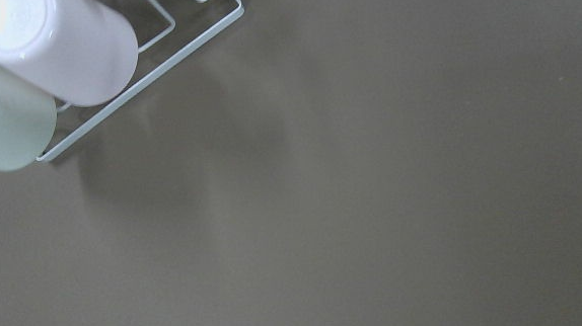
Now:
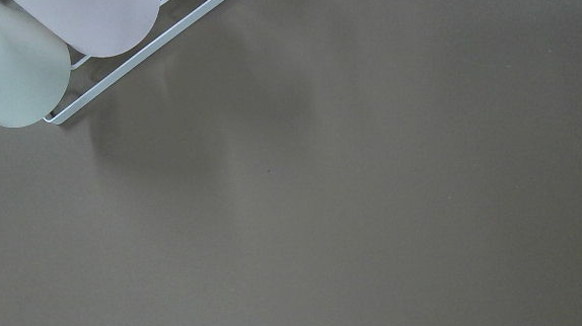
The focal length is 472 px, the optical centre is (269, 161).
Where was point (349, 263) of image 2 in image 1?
[319, 290]
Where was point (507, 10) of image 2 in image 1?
[463, 52]
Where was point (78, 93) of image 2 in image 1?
[67, 131]
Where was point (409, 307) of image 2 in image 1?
out of view
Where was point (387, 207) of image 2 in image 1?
[354, 236]
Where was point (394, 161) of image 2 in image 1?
[361, 194]
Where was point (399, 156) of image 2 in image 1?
[365, 189]
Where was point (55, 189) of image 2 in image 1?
[46, 222]
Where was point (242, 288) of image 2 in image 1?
[221, 313]
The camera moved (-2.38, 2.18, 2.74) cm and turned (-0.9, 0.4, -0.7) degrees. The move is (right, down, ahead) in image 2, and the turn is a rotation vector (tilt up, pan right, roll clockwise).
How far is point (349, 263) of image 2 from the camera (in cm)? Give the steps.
Same point in image 1: (319, 290)
Lens distortion: small
Corrected for the turn = (319, 290) rotated by (0.9, -0.4, 0.7) degrees = (314, 283)
Parallax in x = 314 - 349 = -35 px
Pixels from centre = 314 - 269 = 45 px
Depth = (focal length * move right - pixels from centre * move ahead) / parallax = (472 * (-2.38) - 45 * 2.74) / (-35) = (-1123.36 - 123.3) / (-35) = -1246.66 / (-35) = 35.6 cm
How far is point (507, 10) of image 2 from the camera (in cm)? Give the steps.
Same point in image 1: (463, 52)
Lens distortion: small
Corrected for the turn = (463, 52) rotated by (0.9, -0.4, 0.7) degrees = (461, 47)
Parallax in x = 461 - 507 = -46 px
Pixels from centre = 461 - 269 = 192 px
Depth = (focal length * move right - pixels from centre * move ahead) / parallax = (472 * (-2.38) - 192 * 2.74) / (-46) = (-1123.36 - 526.08) / (-46) = -1649.44 / (-46) = 35.9 cm
